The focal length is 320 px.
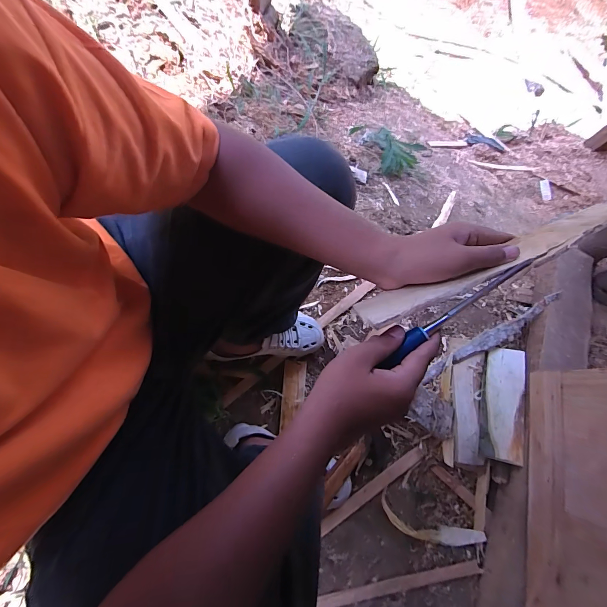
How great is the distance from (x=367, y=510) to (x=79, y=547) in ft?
1.891

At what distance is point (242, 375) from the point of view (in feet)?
2.375

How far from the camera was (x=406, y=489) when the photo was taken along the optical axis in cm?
72.3

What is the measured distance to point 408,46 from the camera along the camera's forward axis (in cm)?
159.0

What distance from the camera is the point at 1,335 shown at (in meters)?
0.187

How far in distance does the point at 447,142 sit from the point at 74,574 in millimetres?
1570

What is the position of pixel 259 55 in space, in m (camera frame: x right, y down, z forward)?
(-0.134, -0.760, 0.980)

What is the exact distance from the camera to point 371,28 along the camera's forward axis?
1577mm

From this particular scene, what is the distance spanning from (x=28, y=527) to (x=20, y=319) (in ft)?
0.514

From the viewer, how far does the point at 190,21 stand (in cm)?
89.5

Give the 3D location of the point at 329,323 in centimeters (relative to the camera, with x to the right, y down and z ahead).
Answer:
(6.4, 5.1, 79.1)

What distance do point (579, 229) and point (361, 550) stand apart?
2.357ft

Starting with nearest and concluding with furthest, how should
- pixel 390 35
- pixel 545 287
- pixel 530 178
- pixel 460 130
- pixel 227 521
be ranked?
pixel 227 521, pixel 545 287, pixel 530 178, pixel 460 130, pixel 390 35

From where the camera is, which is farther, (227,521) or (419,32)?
(419,32)

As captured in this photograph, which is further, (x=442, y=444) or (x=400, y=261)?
(x=442, y=444)

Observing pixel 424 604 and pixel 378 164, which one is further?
pixel 378 164

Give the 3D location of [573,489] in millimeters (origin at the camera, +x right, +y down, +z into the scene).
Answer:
(518, 357, 612)

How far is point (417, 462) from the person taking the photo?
744mm

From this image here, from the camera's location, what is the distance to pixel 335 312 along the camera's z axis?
809 mm

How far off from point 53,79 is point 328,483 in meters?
0.674

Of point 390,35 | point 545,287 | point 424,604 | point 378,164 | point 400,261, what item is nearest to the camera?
point 400,261

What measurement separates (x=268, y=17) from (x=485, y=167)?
95.1cm

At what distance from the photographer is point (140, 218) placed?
14.87 inches
